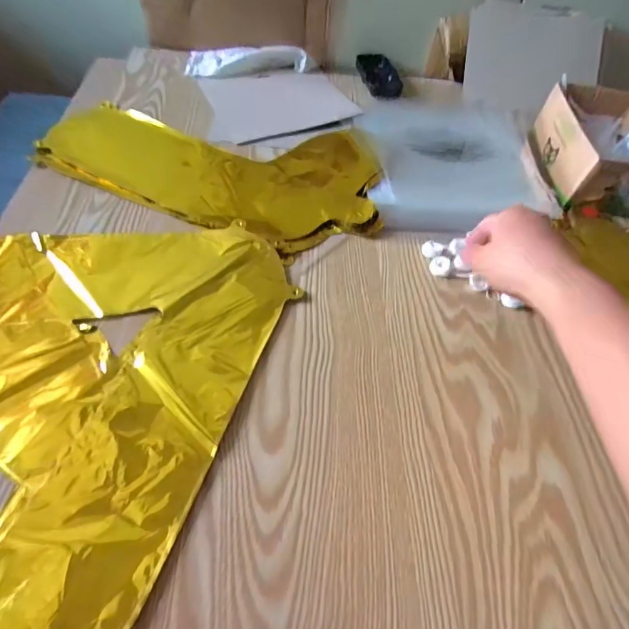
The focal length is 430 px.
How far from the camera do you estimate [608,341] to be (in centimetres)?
26.4

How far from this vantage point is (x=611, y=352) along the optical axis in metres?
0.262

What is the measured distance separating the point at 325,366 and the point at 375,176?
10.48 inches

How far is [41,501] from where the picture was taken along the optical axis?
299 millimetres

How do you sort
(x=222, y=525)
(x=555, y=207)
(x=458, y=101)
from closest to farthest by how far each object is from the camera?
1. (x=222, y=525)
2. (x=555, y=207)
3. (x=458, y=101)

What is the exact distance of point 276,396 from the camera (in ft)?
1.189

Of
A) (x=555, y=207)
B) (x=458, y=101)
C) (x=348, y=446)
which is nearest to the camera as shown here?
(x=348, y=446)

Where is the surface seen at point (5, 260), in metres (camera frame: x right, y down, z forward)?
(-0.301, -0.052, 0.422)

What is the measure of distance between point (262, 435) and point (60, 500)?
14.4 centimetres

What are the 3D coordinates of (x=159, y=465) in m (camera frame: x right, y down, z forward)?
(-0.114, 0.110, 0.318)

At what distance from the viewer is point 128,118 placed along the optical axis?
58.0 centimetres

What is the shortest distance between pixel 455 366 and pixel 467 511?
0.405ft

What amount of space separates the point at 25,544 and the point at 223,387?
0.533 feet

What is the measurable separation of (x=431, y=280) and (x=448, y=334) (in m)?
0.070

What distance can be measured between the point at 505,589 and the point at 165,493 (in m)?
0.240

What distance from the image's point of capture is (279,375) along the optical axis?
37.5 centimetres

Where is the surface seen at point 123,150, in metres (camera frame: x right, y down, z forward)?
(-0.243, -0.207, 0.550)

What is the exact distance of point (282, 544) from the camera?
0.295m

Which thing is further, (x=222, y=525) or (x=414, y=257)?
(x=414, y=257)

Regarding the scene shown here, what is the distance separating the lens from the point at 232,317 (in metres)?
0.404

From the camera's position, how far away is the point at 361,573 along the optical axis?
0.289 metres

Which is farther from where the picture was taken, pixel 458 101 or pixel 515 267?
pixel 458 101

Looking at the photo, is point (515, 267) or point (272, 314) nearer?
point (515, 267)
